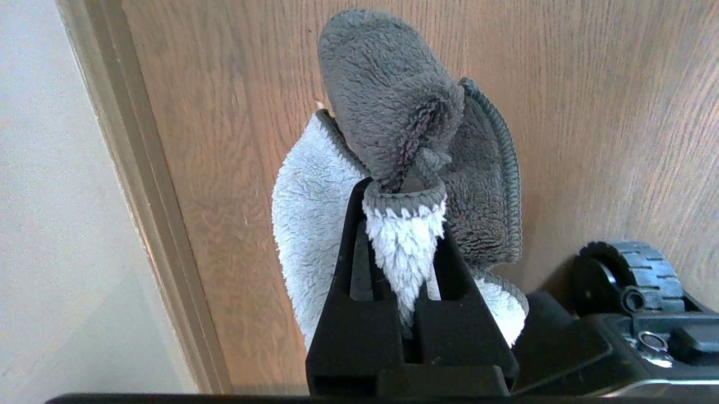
- further back: the spot at pixel [533, 77] or the spot at pixel [264, 280]: the spot at pixel [264, 280]
- distance camera to the spot at pixel [79, 377]: 14.2 inches
- farther object (the spot at pixel [477, 165] | the spot at pixel [109, 113]): the spot at pixel [109, 113]
- depth at the spot at pixel [91, 150]: 14.3 inches
- the spot at pixel [91, 150] / the spot at pixel [79, 377] distance: 8.8 inches
